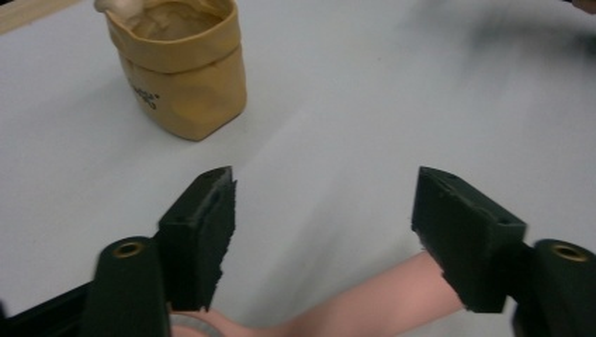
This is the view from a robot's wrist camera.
Prompt: Is the pink handle at 366,301 located more distant from the camera compared to point 66,239? Answer yes or no.
Response: No.

Prompt: In this picture, how far from the camera is point 207,233, in centimetres? Roughly is fine.
Response: 7

Prompt: Compare the depth of point 548,54 and point 173,291. Which is farther?
Response: point 548,54

Prompt: So how far is the pink handle at 366,301 from point 173,291, in centimetres? Roughly is fine.
Response: 9

Prompt: Is it the case that point 96,52 lies farther from the camera than point 329,27? Answer yes or no.
Response: No.

Prompt: So how far is point 419,68 from point 66,239, in centimetres? Roughly is fine.
Response: 30

